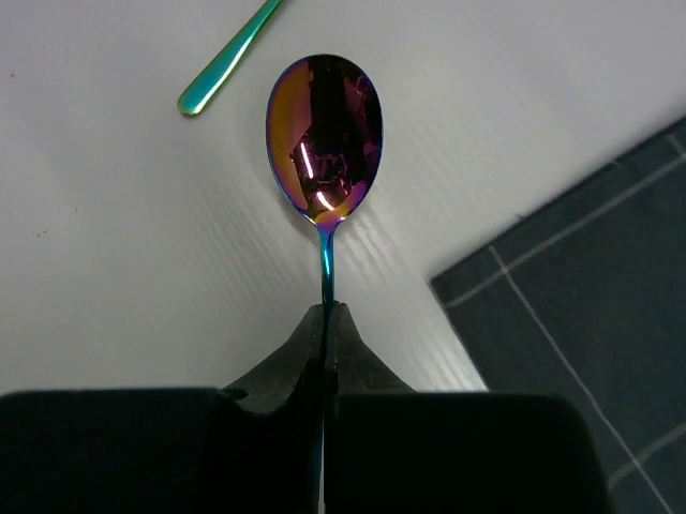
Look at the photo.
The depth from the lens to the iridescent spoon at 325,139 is 14.3 cm.
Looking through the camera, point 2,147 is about 17.0 cm away.
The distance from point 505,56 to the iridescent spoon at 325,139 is 9.7 cm.
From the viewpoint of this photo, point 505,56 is 18.1 cm away.
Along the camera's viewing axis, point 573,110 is 18.0 cm out.
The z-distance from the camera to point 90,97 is 17.2 cm.
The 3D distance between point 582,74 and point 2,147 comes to 24.4 cm.
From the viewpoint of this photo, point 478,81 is 17.9 cm away.
